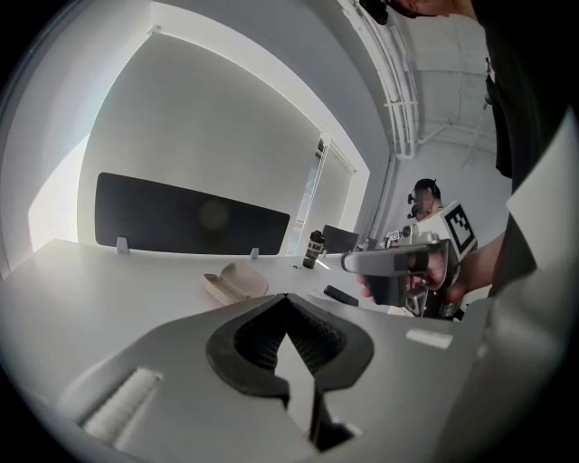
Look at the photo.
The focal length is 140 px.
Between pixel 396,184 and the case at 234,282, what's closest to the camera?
case at 234,282

